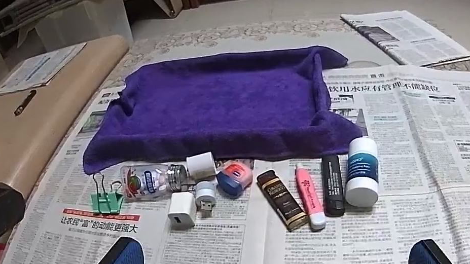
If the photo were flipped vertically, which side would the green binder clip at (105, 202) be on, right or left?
left

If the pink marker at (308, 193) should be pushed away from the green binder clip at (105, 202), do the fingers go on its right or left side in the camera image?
left

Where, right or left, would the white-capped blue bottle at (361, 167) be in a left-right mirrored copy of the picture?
left

